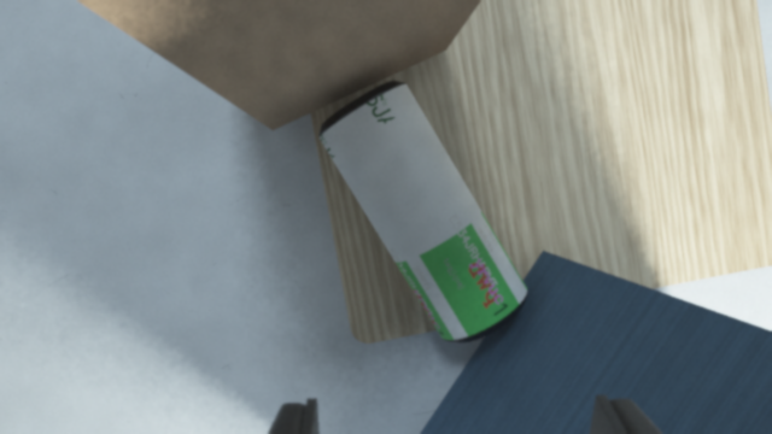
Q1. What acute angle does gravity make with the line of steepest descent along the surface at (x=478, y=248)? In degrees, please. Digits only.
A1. 63

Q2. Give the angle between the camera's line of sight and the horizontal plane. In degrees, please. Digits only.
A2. 85

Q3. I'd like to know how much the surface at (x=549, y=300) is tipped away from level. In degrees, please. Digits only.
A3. 90

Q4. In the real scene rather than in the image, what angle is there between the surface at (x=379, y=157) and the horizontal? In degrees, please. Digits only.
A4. 15

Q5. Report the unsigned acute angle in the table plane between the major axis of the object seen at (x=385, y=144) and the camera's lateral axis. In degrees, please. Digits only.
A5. 59

